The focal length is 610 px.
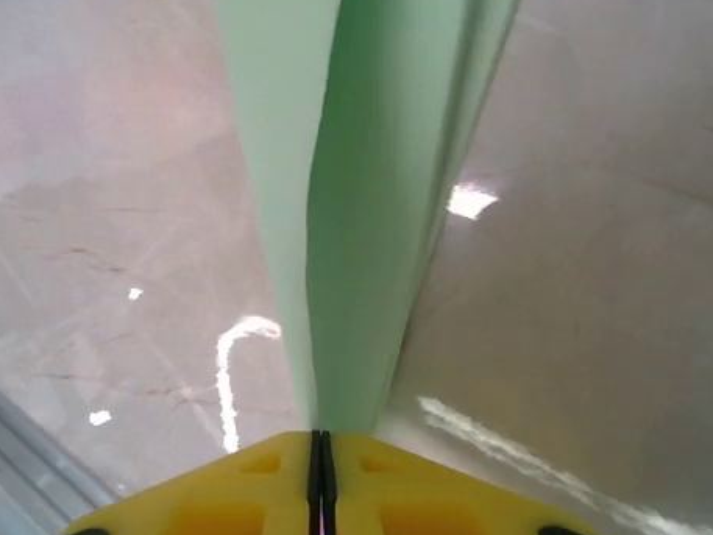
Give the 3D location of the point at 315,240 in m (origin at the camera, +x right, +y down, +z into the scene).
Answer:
(-0.006, -0.004, 0.096)

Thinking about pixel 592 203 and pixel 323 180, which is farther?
pixel 323 180

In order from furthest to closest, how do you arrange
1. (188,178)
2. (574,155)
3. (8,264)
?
(8,264)
(188,178)
(574,155)

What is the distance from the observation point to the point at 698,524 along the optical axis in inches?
3.12

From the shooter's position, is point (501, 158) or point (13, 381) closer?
point (501, 158)

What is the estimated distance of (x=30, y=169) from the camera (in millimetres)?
146

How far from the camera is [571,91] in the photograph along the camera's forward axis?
66 millimetres

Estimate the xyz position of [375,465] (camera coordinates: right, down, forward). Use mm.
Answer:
(2, 25, 79)

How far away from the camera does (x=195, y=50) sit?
96 millimetres

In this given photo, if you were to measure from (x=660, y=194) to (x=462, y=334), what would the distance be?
0.108 feet

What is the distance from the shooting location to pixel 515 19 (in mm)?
66

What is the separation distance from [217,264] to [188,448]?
63 mm

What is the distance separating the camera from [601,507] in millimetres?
87

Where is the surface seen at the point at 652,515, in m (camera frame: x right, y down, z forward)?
(0.038, 0.032, 0.083)

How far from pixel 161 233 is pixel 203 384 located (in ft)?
0.12

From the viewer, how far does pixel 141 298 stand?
0.455ft

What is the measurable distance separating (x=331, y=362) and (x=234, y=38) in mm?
54

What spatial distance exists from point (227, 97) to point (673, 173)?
64 millimetres

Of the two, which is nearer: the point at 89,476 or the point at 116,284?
the point at 116,284

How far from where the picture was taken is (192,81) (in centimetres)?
9.9

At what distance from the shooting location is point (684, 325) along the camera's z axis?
0.07 meters

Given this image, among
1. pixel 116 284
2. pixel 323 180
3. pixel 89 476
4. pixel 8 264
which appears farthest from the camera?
pixel 89 476
